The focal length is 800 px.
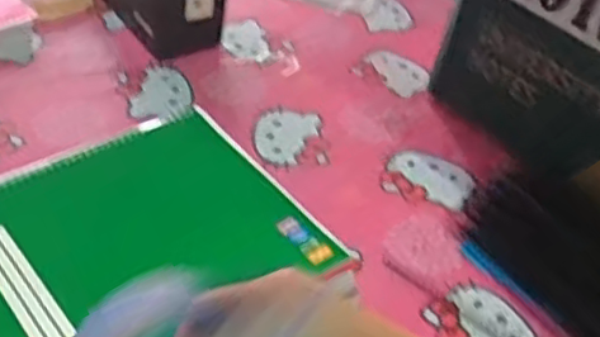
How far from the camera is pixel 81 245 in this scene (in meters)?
0.570

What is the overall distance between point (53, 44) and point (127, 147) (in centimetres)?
25.7

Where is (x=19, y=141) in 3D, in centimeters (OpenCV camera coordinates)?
(-24.9, -2.4, 69.3)

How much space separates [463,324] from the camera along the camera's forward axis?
0.626 m

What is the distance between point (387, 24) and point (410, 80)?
11.7cm

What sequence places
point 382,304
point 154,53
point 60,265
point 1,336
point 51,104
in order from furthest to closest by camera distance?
point 154,53 > point 51,104 > point 382,304 > point 60,265 > point 1,336

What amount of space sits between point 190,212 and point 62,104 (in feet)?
0.727

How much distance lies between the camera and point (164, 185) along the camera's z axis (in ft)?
1.981

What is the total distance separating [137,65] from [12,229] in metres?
0.298

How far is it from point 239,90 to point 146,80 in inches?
3.70

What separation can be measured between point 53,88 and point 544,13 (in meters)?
0.454

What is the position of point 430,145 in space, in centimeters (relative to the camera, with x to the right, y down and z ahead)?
(12.5, -2.3, 78.5)

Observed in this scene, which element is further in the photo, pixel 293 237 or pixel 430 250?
pixel 430 250

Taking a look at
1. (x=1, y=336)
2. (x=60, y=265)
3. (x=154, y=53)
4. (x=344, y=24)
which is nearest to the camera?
(x=1, y=336)

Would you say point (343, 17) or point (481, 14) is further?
point (343, 17)

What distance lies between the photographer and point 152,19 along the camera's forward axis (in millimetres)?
810

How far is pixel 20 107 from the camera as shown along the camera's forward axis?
72.7 cm

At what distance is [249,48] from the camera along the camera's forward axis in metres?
0.862

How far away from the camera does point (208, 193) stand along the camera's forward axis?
0.610 meters

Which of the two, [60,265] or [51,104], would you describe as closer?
[60,265]

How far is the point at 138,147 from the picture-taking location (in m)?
0.621

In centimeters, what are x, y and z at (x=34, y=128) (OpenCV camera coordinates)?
(-24.0, -3.6, 70.8)

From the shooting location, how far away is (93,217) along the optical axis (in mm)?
578
